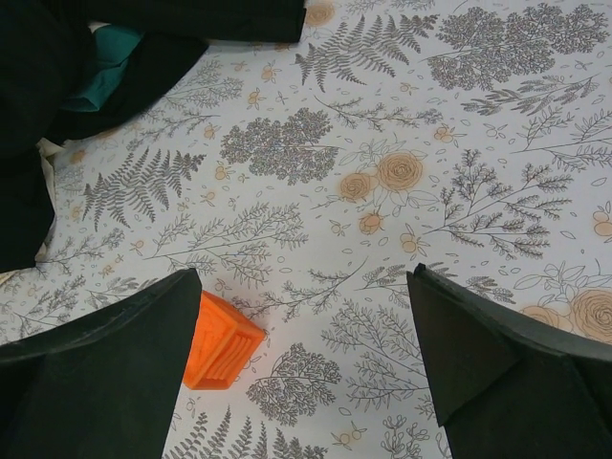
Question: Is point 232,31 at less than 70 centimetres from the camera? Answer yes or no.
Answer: Yes.

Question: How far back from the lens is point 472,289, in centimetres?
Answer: 27.6 centimetres.

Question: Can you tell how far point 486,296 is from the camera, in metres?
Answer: 0.272 metres.

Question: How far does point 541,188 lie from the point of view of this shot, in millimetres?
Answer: 290 millimetres.

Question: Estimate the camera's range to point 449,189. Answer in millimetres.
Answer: 310 millimetres.

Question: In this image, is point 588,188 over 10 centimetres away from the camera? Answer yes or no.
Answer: Yes.

